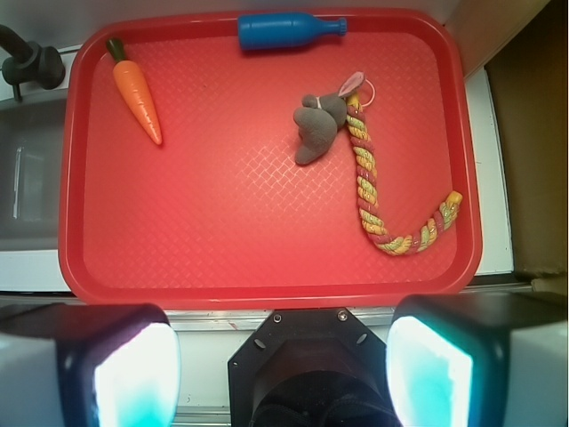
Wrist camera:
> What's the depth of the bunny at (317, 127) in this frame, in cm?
Somewhere near 25.3cm.
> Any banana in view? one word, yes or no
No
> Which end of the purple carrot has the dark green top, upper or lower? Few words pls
Upper end, but the carrot is orange.
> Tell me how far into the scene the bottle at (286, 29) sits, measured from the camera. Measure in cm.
I'd estimate 28.4cm.
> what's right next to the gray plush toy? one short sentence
The twisted rope is right next to the gray plush toy.
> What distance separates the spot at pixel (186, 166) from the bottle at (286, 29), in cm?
Around 17.0cm, point to point.
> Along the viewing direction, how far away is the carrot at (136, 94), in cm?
Somewhere near 28.6cm.
